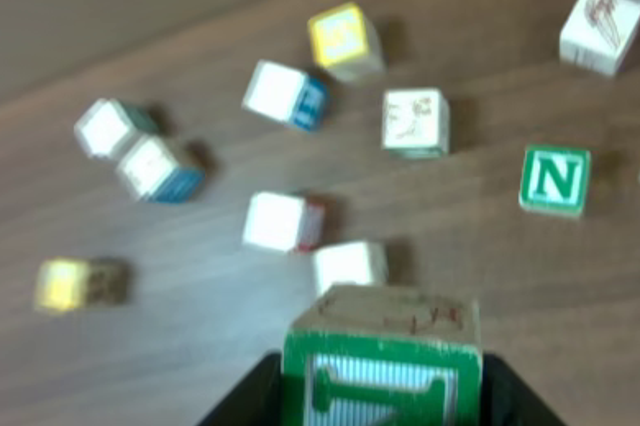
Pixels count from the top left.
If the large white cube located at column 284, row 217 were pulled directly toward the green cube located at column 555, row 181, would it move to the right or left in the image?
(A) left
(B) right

(B) right

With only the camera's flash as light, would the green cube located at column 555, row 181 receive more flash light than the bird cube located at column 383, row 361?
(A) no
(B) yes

(A) no

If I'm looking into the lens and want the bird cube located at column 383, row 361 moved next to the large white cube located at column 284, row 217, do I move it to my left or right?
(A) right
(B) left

(A) right

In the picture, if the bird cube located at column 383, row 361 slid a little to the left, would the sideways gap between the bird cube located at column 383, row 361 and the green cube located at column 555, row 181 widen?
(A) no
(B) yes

(B) yes

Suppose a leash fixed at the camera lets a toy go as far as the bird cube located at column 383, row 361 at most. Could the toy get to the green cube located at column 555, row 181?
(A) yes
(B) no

(B) no

